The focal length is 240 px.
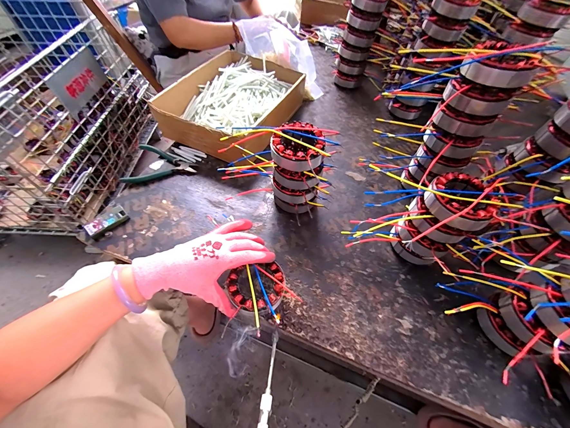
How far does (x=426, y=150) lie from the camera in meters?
0.46

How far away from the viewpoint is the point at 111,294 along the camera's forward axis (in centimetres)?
30.0

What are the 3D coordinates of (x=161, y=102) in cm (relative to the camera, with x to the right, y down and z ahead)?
(-27.2, -24.5, 53.9)

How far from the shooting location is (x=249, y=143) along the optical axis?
1.644 feet

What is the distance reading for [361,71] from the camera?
73.1 cm

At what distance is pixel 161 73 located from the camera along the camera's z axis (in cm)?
90.8

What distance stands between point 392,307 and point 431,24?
1.950 feet

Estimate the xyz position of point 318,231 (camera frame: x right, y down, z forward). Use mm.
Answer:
(64, 34, 463)

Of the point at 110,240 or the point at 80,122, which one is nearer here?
the point at 110,240

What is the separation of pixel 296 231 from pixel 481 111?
347 mm

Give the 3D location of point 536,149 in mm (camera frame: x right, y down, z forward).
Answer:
(406, -105, 396)

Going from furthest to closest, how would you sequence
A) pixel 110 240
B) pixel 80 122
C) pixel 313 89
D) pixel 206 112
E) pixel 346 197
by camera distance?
pixel 80 122
pixel 313 89
pixel 206 112
pixel 346 197
pixel 110 240

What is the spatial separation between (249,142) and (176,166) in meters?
0.17

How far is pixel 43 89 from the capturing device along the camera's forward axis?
4.125 ft

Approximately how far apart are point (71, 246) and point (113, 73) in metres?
0.76

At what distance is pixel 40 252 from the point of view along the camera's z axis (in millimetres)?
1008

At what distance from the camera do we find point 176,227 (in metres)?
0.45

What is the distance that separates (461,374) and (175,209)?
532 millimetres

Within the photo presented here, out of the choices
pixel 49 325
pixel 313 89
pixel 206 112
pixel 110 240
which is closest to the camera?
pixel 49 325

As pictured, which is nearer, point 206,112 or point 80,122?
point 206,112

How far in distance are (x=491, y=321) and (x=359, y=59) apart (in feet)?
2.33

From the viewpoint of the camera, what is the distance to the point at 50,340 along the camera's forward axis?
0.27 m

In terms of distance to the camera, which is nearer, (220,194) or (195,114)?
(220,194)
